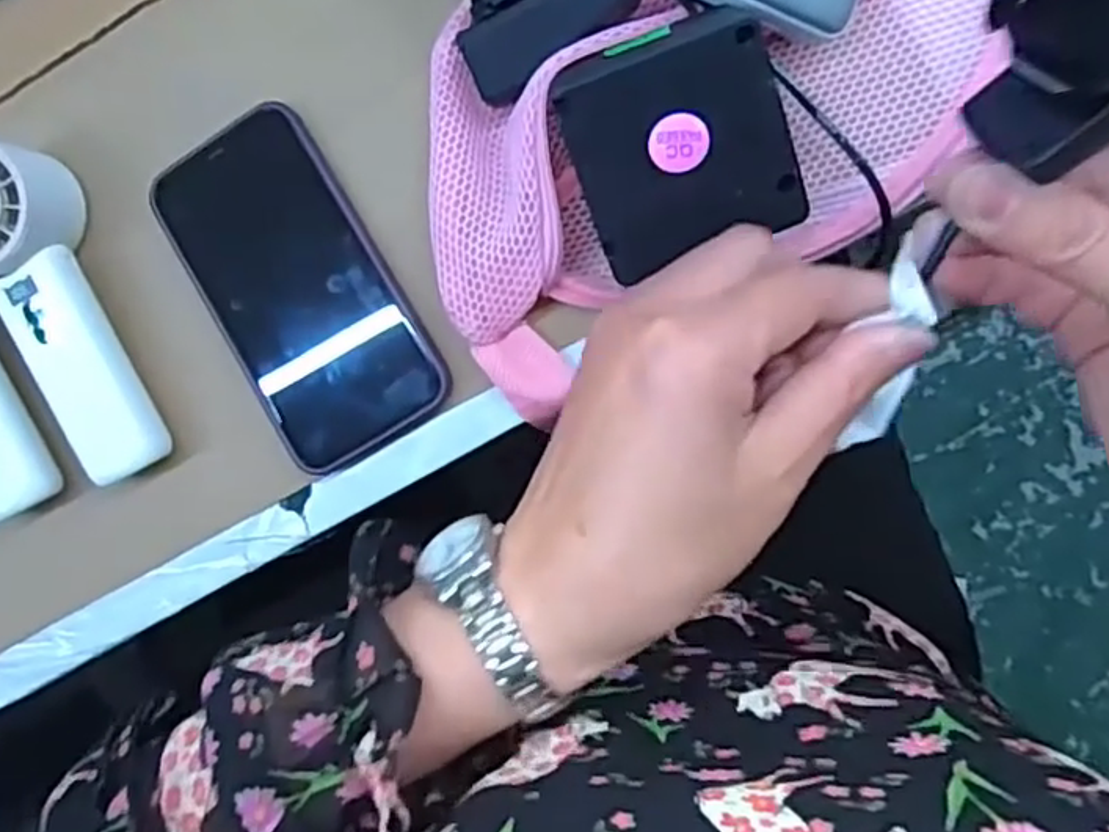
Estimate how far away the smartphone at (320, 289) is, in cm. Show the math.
Edge pixels: (209, 140), (390, 443)
Actual size parallel to the image plane ≈ 15.3 cm
Size in pixels = sqrt((390 - 209)^2 + (443 - 140)^2) = 353 px
Focal length ≈ 920 px
Distance = focal length * actual size / size in pixels = 920 * 15.3 / 353 = 39.9 cm
